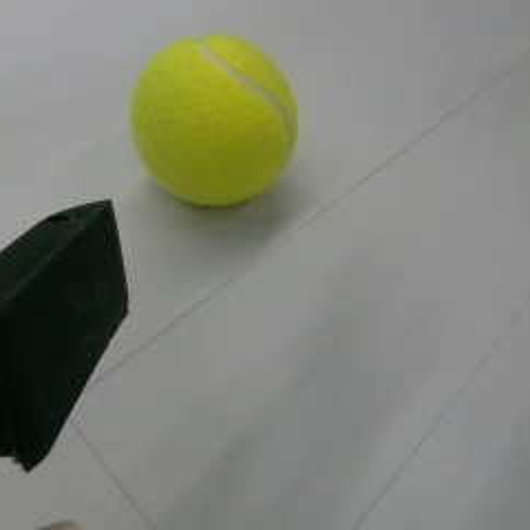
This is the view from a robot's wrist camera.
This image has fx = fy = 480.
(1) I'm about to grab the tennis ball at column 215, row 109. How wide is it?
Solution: ~62 mm
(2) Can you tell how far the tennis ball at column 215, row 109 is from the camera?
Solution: ~167 mm
